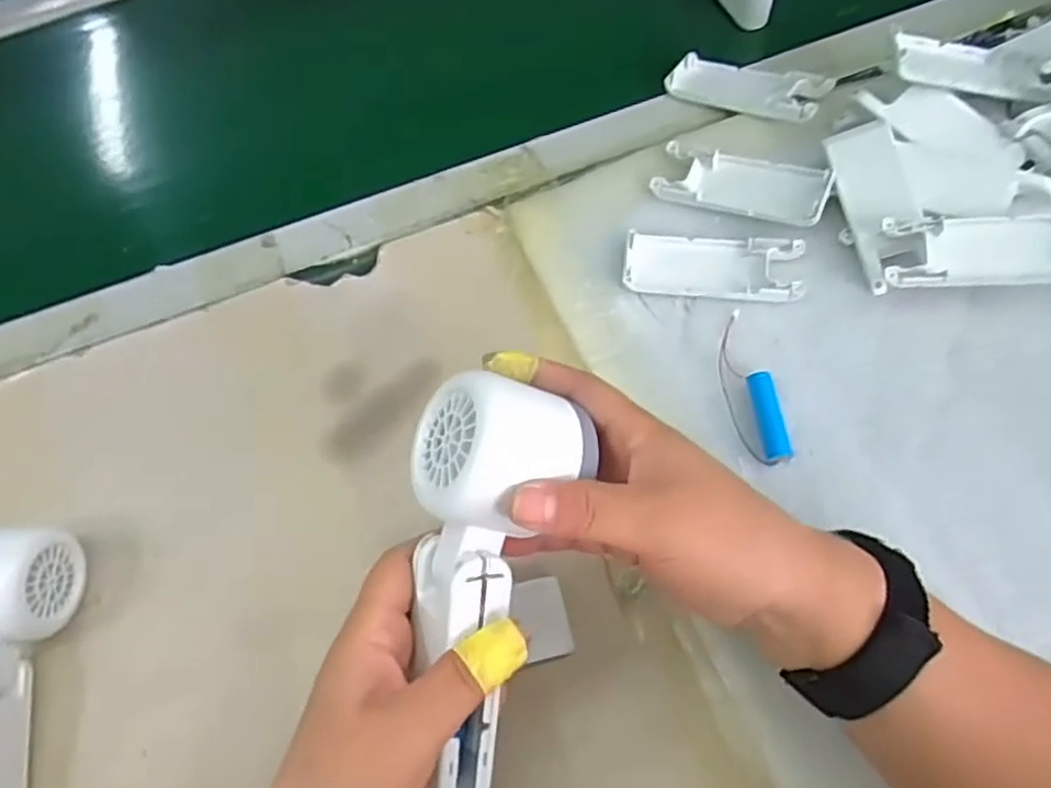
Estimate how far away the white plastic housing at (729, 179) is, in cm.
45.9
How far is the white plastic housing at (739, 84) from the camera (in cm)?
49.9
